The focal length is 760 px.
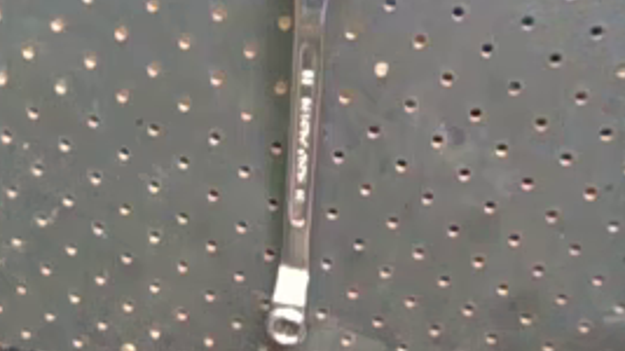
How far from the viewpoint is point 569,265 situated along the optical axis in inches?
12.55

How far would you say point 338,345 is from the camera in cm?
35.6

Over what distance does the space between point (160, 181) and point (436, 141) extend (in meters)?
0.12

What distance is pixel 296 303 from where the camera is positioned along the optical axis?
0.32 meters

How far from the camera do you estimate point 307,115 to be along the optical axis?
0.969 ft

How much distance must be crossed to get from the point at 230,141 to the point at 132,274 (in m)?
0.09

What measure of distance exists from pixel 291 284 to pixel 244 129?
69mm

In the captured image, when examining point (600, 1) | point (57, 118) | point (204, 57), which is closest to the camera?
point (600, 1)

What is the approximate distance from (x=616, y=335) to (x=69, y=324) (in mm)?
258

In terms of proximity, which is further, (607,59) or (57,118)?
(57,118)

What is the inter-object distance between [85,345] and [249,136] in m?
0.14

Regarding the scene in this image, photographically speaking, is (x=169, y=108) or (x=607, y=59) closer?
(x=607, y=59)

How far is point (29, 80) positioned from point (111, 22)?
0.05 m

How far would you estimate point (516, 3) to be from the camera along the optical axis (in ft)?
0.91

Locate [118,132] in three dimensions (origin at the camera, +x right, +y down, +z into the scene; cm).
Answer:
(-8.1, -1.8, 32.6)

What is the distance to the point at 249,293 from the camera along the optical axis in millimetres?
351

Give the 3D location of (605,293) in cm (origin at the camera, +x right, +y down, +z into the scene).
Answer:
(12.8, 5.2, 32.2)

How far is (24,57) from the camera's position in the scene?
319 mm

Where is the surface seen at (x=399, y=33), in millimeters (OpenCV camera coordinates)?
(34, -54, 290)

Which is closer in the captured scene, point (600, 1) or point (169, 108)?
point (600, 1)

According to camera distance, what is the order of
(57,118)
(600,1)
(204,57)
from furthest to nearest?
(57,118)
(204,57)
(600,1)

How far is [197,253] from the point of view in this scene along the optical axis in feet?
1.14

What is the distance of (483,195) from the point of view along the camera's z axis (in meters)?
0.31
